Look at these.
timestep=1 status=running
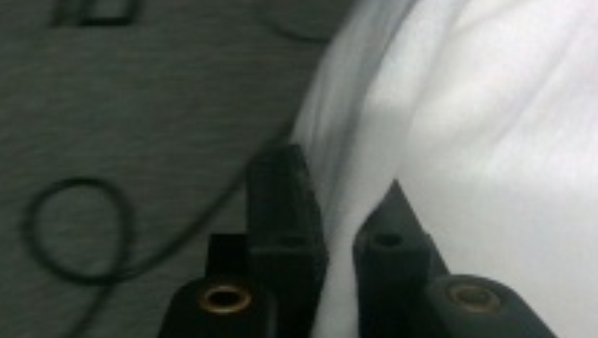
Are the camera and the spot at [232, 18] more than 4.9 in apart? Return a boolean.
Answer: True
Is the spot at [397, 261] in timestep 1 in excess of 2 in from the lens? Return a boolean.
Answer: True
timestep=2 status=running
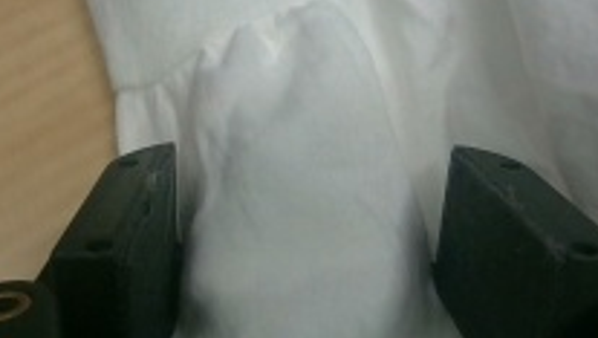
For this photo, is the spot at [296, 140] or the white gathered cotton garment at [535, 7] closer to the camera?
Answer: spot at [296, 140]
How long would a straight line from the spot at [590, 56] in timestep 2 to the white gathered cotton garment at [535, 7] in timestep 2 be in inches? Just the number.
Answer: 0.6
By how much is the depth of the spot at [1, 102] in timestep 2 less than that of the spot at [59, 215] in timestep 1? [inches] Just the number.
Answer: 2.4
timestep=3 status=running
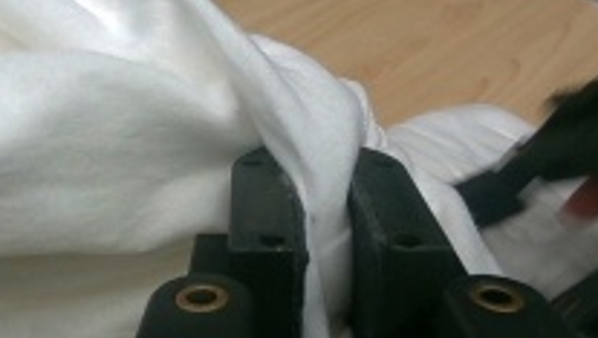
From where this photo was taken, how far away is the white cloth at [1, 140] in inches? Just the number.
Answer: 3.9
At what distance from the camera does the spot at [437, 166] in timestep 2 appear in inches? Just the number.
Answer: 4.5
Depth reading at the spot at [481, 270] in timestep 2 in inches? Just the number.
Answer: 3.5
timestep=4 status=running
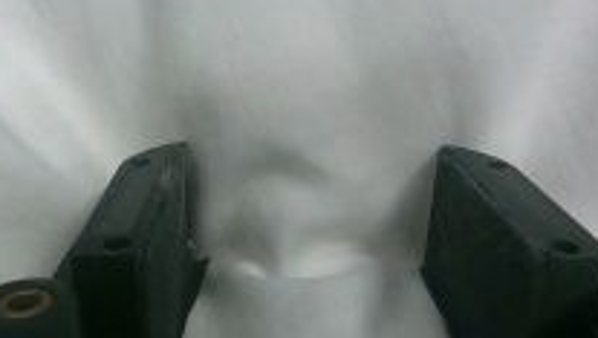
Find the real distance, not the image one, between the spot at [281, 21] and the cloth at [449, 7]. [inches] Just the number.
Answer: 1.3
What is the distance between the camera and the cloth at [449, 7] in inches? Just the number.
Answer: 5.1
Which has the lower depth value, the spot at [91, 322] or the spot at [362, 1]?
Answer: spot at [91, 322]
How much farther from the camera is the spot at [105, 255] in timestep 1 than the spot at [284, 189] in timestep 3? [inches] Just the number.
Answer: 3.1
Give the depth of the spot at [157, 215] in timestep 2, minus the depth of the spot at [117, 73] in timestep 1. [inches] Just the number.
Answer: -4.8
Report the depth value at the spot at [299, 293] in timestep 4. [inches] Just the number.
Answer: 4.5
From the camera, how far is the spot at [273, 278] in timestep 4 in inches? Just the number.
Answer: 4.6
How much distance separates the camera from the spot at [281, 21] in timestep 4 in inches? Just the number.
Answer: 4.9
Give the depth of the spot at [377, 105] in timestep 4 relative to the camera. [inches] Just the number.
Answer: 4.9
